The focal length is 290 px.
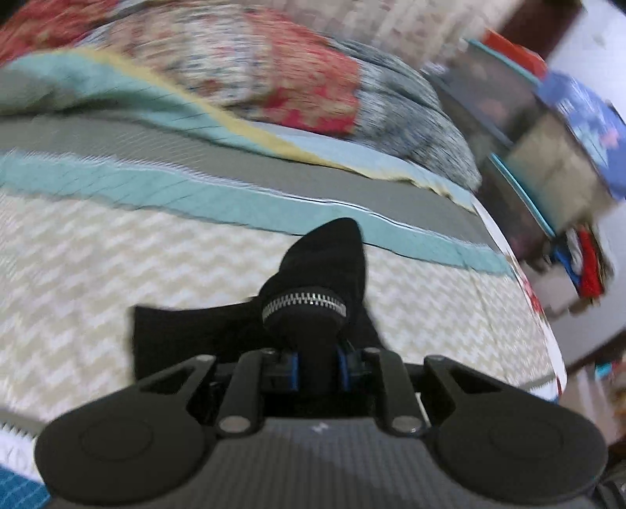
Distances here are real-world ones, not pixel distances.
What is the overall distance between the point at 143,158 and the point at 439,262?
0.545m

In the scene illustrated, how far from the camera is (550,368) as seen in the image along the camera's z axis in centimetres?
49.8

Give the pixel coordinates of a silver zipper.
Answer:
[303,299]

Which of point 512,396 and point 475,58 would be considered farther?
point 475,58

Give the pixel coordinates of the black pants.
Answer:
(321, 269)

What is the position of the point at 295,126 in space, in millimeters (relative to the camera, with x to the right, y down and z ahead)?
(-54, -297, 558)

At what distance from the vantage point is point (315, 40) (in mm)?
585

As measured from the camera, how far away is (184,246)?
31.7cm

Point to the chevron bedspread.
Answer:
(97,265)

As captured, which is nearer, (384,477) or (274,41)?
(384,477)

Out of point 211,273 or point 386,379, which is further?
point 211,273

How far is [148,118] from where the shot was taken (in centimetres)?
38.4

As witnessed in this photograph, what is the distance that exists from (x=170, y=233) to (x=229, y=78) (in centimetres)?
32.7

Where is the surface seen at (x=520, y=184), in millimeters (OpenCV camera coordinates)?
(676, -284, 788)

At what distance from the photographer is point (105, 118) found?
35.2cm

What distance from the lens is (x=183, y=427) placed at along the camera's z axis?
5.5cm

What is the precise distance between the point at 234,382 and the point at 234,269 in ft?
0.884

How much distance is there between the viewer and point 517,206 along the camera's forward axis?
0.800m

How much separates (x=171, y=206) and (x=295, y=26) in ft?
2.085

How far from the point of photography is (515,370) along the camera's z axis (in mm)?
439
